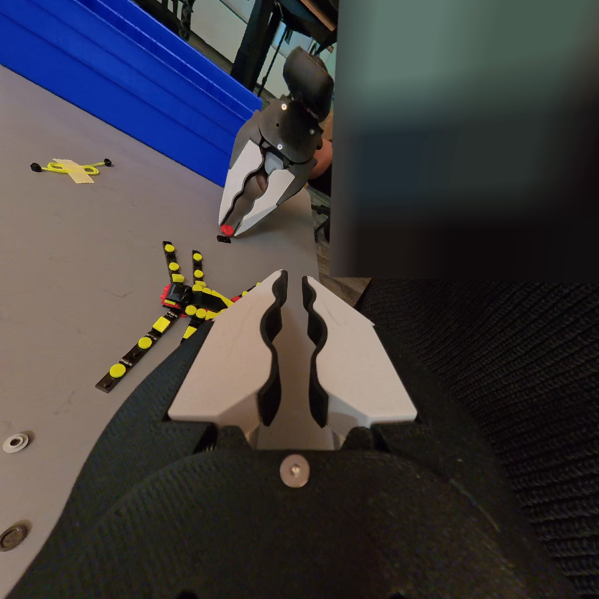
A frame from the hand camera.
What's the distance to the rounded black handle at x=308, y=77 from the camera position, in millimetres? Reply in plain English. The range from the camera to the rounded black handle at x=308, y=77 is 211 mm.
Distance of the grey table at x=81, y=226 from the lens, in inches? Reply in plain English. In camera coordinates, the grey table at x=81, y=226 has a depth of 8.3 in.
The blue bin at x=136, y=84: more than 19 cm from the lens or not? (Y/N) Y
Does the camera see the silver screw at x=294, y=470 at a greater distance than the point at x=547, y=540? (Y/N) N
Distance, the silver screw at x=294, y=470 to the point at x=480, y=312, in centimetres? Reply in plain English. The segment joining the silver screw at x=294, y=470 and the point at x=480, y=312 has a length of 17.9 cm.
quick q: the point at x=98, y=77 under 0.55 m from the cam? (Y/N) Y
